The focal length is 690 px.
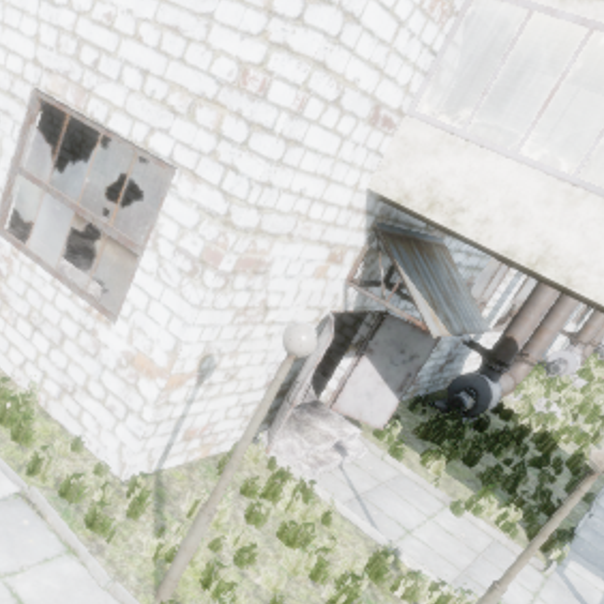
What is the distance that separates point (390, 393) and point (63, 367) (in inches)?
275

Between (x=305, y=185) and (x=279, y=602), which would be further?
(x=305, y=185)

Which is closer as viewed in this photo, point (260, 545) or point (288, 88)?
point (288, 88)

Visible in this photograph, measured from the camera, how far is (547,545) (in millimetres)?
13410

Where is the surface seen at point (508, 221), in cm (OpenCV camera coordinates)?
(239, -87, 929)

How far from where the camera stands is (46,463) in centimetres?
785

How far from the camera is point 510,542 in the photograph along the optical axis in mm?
12775

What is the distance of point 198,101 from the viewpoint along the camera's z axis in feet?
27.1

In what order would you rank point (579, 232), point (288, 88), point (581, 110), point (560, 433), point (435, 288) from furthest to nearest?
point (560, 433), point (581, 110), point (435, 288), point (579, 232), point (288, 88)

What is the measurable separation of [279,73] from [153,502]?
5.31 meters

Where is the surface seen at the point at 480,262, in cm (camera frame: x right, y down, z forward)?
(379, -72, 1671)

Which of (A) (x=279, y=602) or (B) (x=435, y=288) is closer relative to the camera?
(A) (x=279, y=602)

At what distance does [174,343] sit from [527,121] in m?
8.55

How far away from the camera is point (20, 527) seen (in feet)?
22.7

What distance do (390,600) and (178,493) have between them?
10.7 ft

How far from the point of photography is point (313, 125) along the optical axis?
8.24m

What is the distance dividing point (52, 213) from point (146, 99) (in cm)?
1030

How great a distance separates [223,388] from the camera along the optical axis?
385 inches

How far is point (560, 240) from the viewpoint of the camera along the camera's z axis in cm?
903

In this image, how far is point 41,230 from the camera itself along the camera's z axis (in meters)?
16.0

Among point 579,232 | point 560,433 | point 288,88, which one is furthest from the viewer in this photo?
point 560,433

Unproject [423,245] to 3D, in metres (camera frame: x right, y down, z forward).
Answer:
(1.90, -0.84, 12.43)

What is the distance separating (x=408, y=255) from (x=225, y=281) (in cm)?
395
